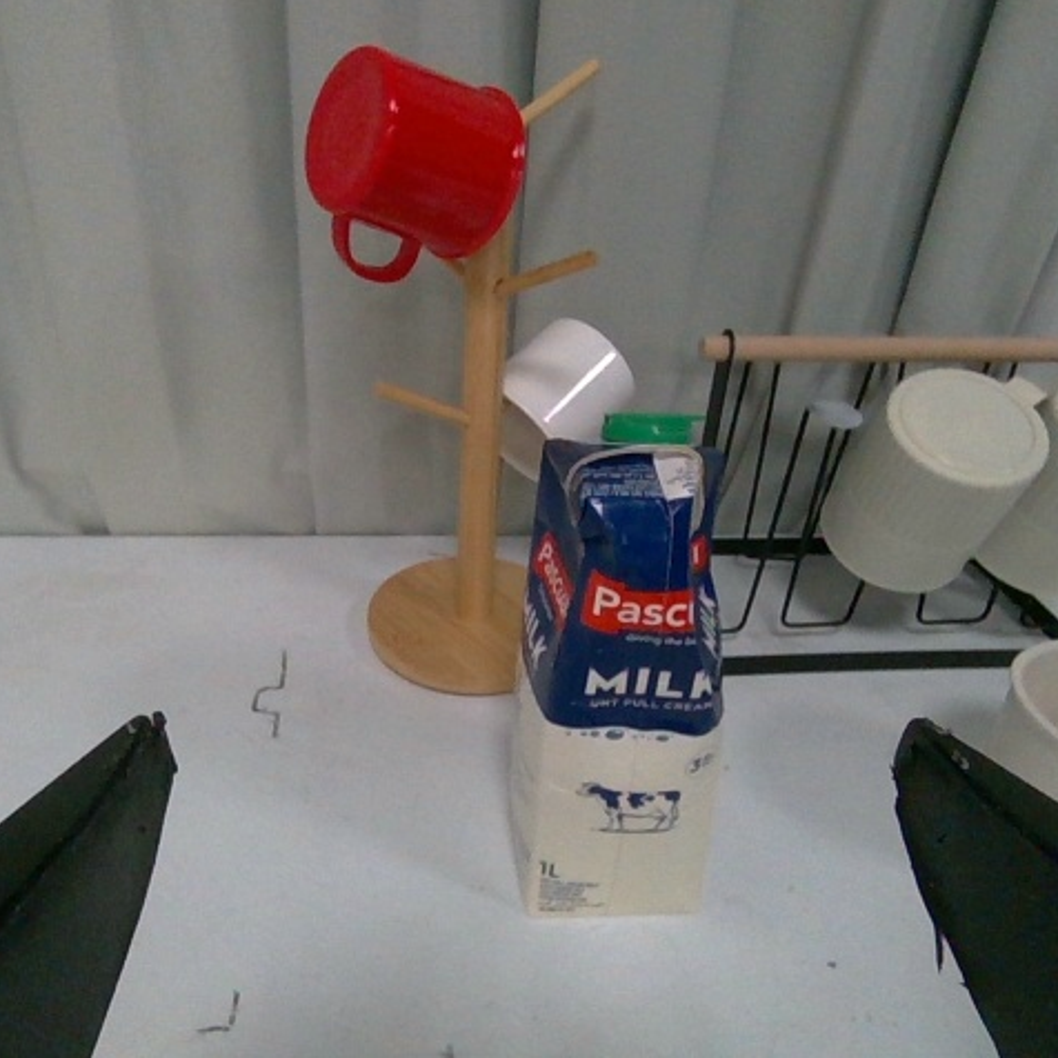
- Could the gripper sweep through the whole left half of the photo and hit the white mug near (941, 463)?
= no
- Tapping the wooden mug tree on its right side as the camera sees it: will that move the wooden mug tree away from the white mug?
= yes
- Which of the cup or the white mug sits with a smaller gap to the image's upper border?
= the cup
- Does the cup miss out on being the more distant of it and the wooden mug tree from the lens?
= yes
